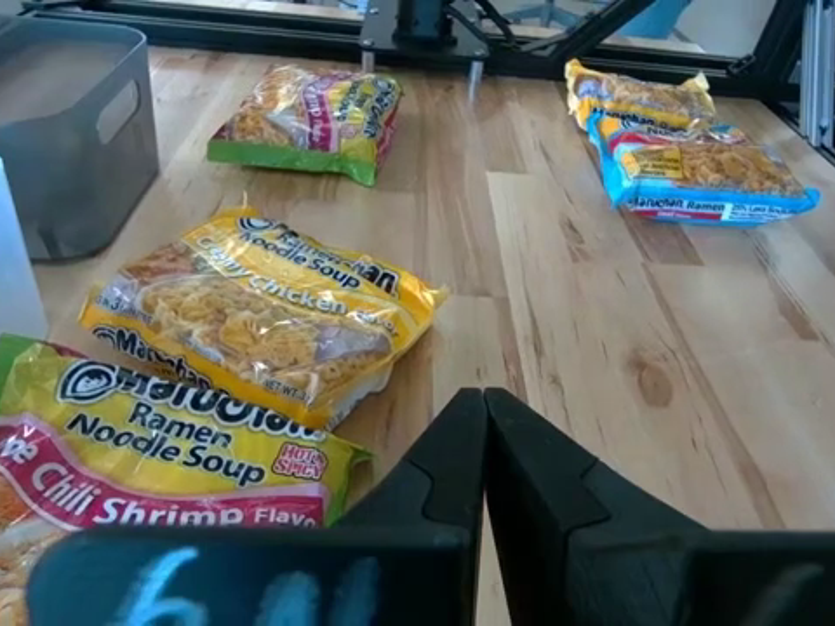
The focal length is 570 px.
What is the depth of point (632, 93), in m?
0.47
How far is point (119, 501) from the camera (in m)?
0.17
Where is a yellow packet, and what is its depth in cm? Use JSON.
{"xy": [647, 106], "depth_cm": 45.7}
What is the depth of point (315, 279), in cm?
26.7
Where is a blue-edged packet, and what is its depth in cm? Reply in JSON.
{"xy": [698, 176], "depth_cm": 37.4}
